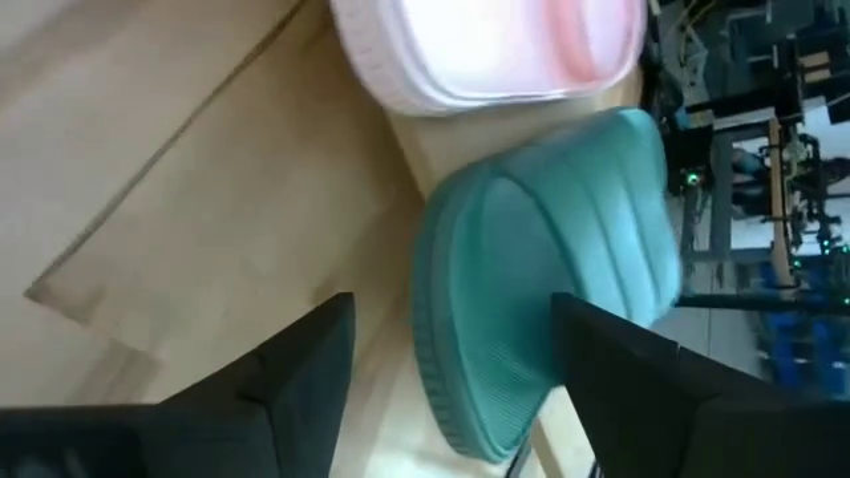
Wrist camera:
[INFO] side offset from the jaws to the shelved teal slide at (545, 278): 3.1 cm right
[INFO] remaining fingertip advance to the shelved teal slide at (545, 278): 3.6 cm
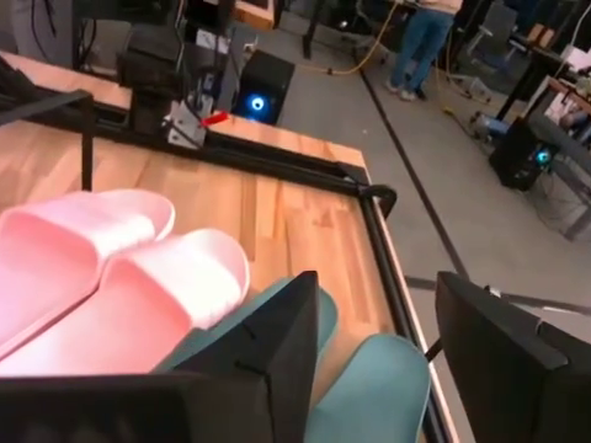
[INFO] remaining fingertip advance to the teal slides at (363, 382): 18.8 cm
